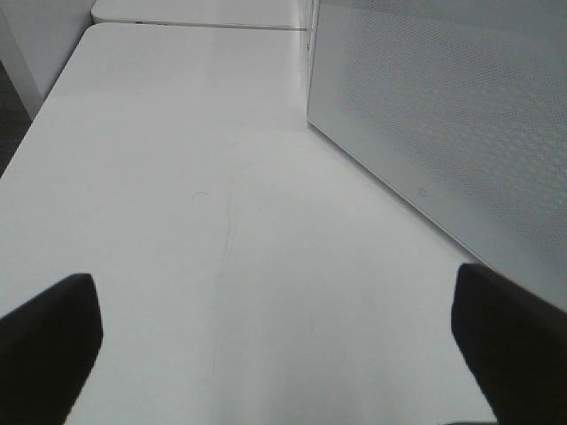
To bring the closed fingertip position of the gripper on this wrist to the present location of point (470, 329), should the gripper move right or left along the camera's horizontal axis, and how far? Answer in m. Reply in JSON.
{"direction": "right", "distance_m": 0.049}

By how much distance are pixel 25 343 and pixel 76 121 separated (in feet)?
1.662

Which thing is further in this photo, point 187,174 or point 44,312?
point 187,174

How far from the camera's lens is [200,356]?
13.80 inches

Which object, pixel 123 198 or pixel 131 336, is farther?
pixel 123 198

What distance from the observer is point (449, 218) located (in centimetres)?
42.1

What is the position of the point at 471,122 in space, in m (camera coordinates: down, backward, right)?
(-0.056, -0.351, 0.151)

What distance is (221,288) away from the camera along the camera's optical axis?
391mm

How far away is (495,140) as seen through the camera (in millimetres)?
340

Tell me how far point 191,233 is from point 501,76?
0.298m

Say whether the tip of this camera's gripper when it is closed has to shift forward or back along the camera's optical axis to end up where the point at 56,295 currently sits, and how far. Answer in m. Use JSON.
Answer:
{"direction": "back", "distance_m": 0.019}

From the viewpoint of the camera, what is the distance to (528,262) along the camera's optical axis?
1.205 ft

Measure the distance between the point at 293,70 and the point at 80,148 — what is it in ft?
0.982

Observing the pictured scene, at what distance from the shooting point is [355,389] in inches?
13.25

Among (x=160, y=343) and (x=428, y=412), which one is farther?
(x=160, y=343)

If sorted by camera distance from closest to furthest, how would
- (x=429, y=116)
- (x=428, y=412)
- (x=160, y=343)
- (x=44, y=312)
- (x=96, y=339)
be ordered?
(x=44, y=312) → (x=96, y=339) → (x=428, y=412) → (x=160, y=343) → (x=429, y=116)

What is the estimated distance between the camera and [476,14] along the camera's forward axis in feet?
1.018

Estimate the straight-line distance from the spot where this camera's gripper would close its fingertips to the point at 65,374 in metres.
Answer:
0.054

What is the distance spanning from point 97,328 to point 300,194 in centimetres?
35.7

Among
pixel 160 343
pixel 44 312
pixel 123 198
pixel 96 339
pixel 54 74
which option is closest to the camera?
pixel 44 312

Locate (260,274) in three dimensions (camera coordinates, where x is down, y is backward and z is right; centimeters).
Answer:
(7.5, -40.1, -1.9)

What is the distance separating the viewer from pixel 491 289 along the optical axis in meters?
0.103

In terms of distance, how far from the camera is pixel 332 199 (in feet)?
1.519

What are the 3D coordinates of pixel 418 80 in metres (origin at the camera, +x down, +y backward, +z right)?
(-0.097, -0.377, 0.117)

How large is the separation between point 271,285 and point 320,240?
0.069m

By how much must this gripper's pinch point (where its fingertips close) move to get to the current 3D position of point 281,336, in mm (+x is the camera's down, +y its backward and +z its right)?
(87, -242, 0)

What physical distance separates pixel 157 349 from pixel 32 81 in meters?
0.397
